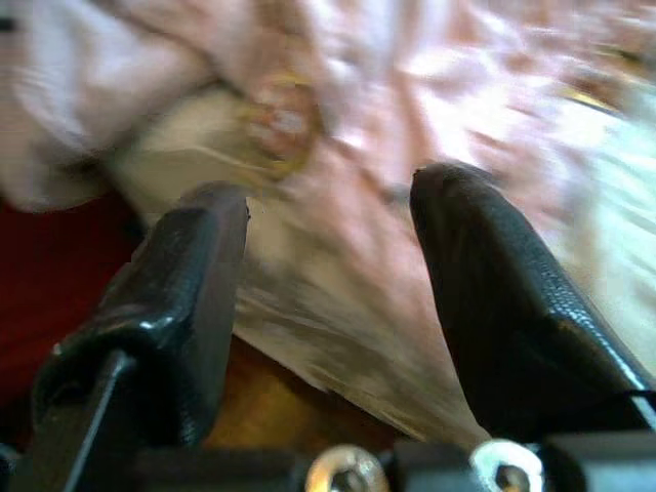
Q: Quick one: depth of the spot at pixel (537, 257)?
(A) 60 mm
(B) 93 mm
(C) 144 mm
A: (A)
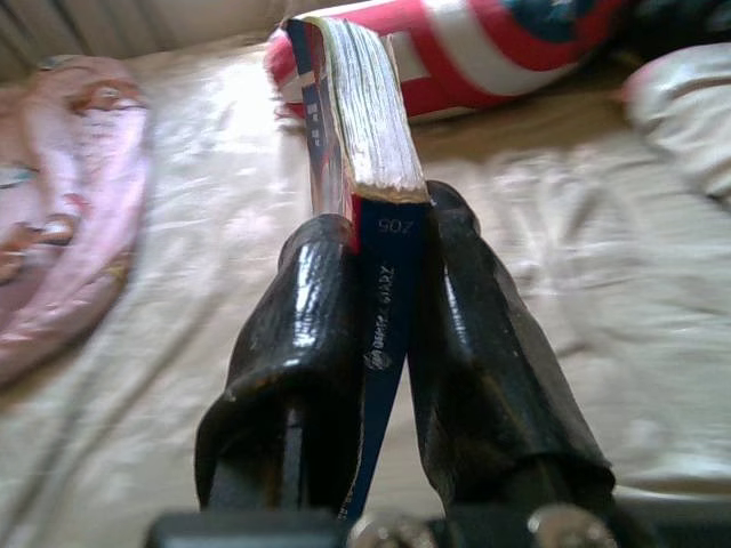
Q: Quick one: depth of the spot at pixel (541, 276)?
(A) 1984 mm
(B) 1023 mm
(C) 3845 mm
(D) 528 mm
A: (D)
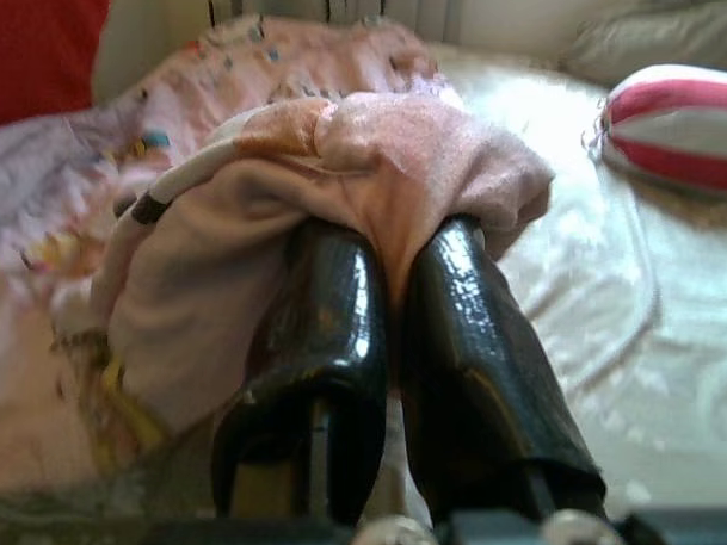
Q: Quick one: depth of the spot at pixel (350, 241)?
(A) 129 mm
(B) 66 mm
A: (B)
